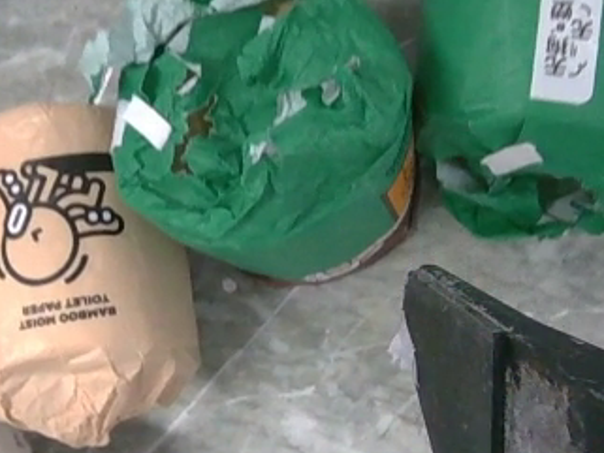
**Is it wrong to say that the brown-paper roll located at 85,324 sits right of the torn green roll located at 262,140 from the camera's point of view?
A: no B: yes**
B

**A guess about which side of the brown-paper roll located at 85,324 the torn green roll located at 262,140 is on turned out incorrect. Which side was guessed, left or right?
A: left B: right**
A

